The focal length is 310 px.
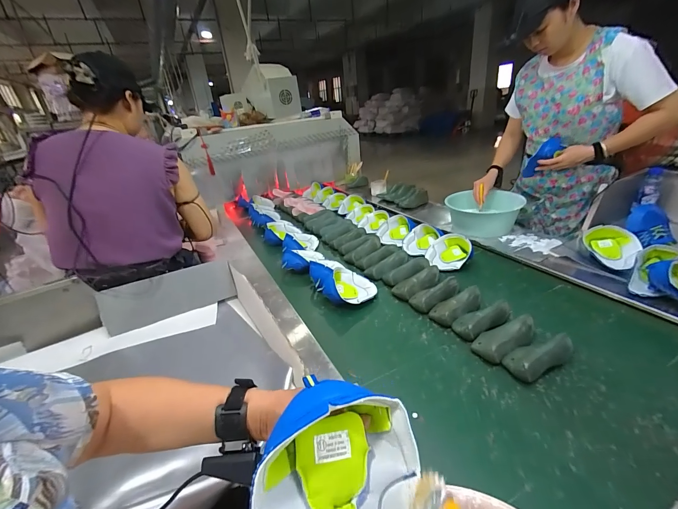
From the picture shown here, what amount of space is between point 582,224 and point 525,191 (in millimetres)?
260

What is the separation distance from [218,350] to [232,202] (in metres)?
1.490

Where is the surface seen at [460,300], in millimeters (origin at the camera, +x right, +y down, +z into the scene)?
(350, 132, 891)

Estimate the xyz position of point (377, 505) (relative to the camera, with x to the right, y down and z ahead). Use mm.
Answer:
(36, 239, 295)

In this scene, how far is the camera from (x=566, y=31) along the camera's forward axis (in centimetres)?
100.8

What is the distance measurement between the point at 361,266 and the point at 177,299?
649mm

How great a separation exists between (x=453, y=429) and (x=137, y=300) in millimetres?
919

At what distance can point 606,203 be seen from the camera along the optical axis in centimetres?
129.4

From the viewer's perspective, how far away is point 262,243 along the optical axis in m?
1.582

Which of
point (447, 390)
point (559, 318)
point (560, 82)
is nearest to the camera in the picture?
point (447, 390)

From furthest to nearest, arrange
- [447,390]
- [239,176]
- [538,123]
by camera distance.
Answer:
[239,176] > [538,123] > [447,390]

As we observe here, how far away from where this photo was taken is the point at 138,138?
98.0 cm

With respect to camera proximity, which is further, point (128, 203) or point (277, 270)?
point (277, 270)

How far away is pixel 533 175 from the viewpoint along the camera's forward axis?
1309 millimetres

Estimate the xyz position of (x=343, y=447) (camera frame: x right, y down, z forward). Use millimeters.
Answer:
(4, 184, 295)

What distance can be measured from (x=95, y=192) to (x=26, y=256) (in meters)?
1.610

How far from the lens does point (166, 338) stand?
0.881m

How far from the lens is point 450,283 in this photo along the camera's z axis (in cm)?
96.0

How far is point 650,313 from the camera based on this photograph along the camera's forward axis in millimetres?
837

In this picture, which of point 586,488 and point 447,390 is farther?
point 447,390

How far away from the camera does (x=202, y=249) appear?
4.182ft

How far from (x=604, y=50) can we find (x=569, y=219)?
60.6cm

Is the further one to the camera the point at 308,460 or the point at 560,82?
the point at 560,82
